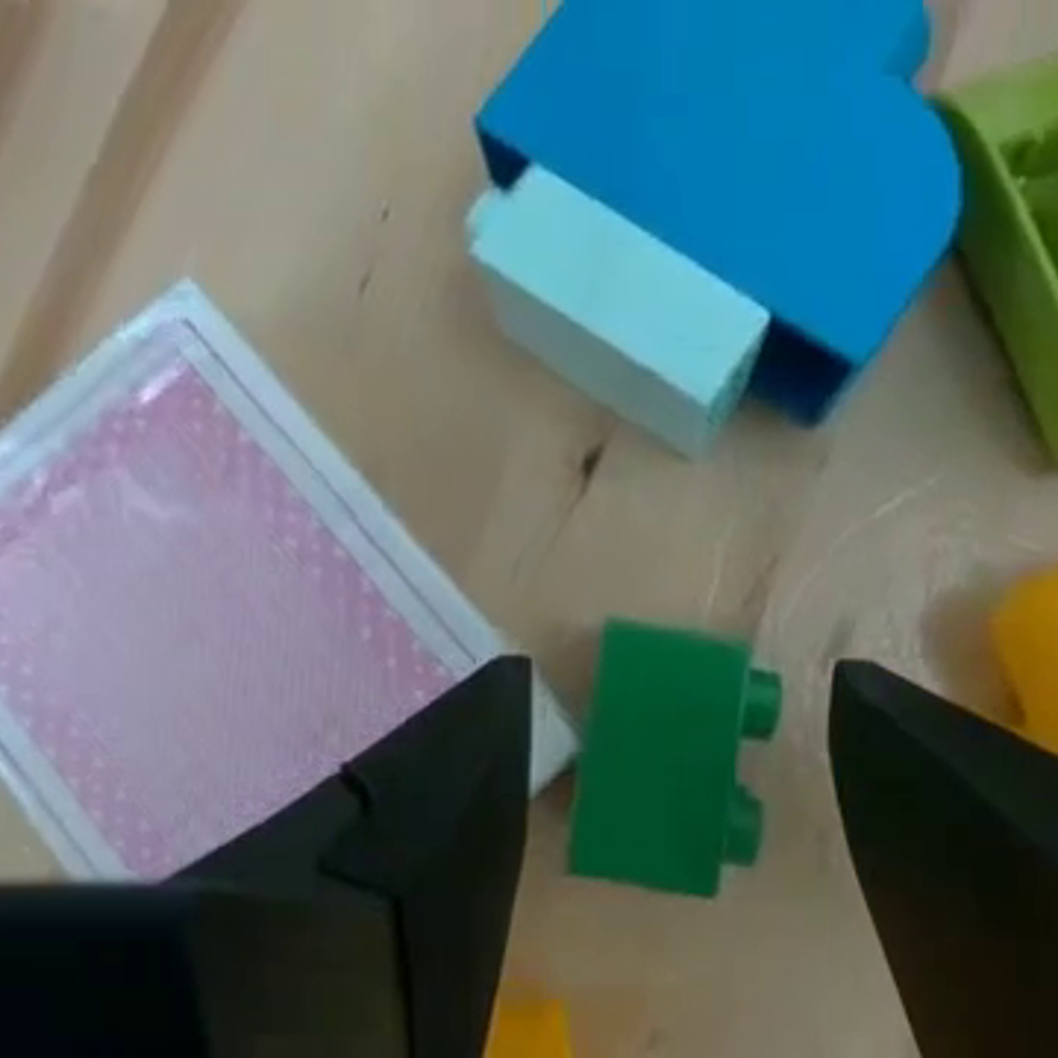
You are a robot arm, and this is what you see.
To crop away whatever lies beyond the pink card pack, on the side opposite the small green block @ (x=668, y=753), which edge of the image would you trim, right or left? left
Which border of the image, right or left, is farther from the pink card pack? right
